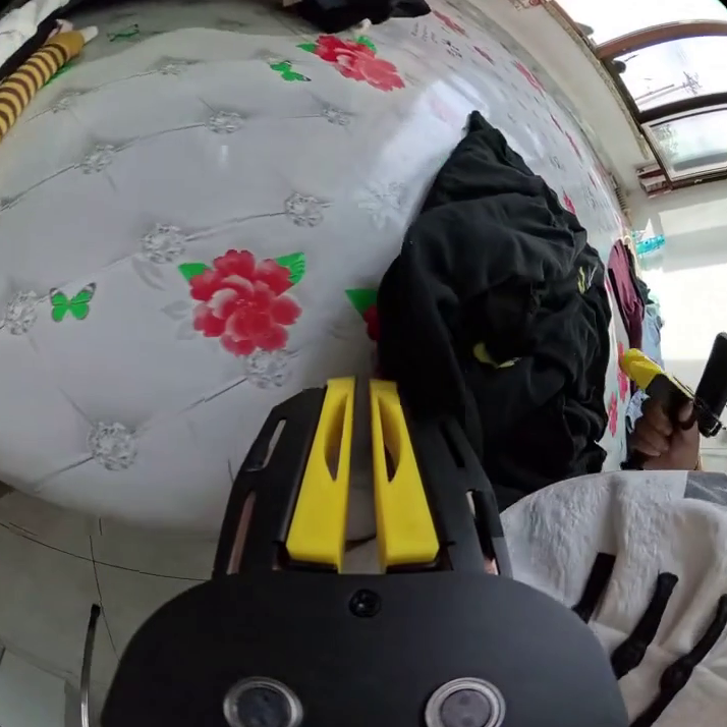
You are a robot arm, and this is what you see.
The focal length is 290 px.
Input: I need to know which is nearer the camera, the spot at pixel 388,165 or the spot at pixel 152,186.
Output: the spot at pixel 152,186
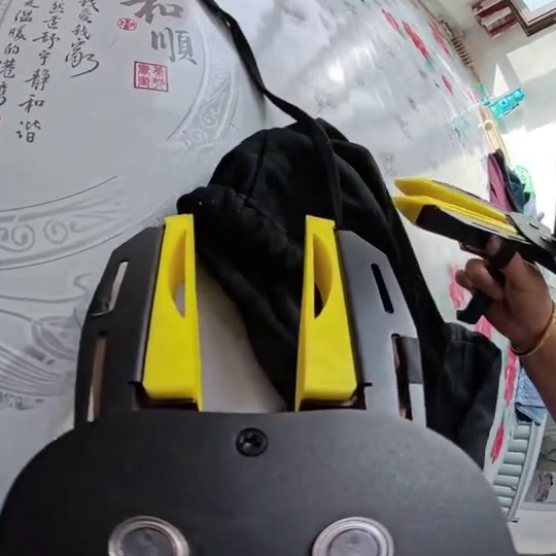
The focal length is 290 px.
Input: I need to know which is nearer the camera, the spot at pixel 68,251 or the spot at pixel 188,169.
Output: the spot at pixel 68,251
